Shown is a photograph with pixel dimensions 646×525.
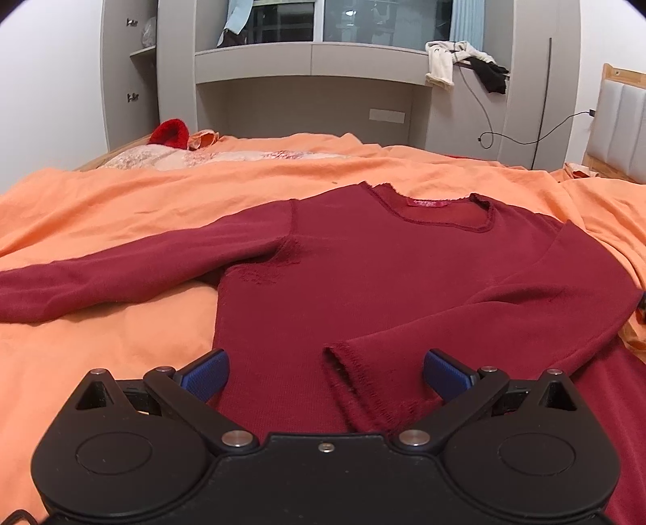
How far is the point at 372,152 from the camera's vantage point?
1070 millimetres

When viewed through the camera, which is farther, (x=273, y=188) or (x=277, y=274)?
(x=273, y=188)

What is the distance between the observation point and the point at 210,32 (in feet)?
4.393

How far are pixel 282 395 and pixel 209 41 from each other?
2138 millimetres

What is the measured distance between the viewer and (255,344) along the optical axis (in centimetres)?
19.9

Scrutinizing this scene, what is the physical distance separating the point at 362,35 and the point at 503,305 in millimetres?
2556

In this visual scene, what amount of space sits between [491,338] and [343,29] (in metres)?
2.592

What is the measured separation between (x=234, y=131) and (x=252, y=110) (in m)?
0.222

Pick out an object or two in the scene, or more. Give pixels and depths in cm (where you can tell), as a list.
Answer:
- dark red long-sleeved sweater (362, 274): 27.2 cm
- cable (504, 137)
- padded headboard (622, 121)
- orange blanket (101, 202): 37.6 cm

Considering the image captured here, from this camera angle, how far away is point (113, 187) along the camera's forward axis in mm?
397

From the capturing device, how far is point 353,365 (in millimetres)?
181

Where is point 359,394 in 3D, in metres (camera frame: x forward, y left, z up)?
(0.172, -0.017, -0.069)

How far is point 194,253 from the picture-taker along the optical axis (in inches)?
10.23

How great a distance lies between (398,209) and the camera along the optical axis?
0.384 m

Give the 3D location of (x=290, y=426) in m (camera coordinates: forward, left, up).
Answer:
(0.155, 0.022, -0.082)

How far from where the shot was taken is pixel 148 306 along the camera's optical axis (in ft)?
0.746

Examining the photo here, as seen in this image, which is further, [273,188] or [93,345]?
[273,188]
